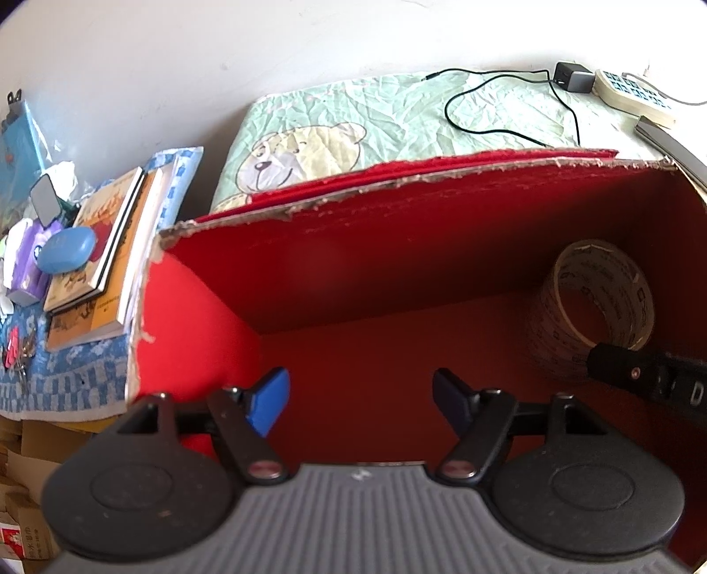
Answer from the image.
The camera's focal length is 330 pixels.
How far back from the lens is pixel [309, 482]?
A: 56 millimetres
B: 34 millimetres
C: 20 millimetres
Answer:
A
Camera-to-pixel [589, 143] range?
A: 290 millimetres
B: 185 millimetres
C: 456 millimetres
Answer:
A
distance camera pixel [343, 315]
A: 209 millimetres
B: 109 millimetres
Answer:
A
ok so pixel [443, 116] and pixel [533, 66], which one is further away from the camera in this shot
A: pixel [533, 66]
B: pixel [443, 116]
Answer:
A
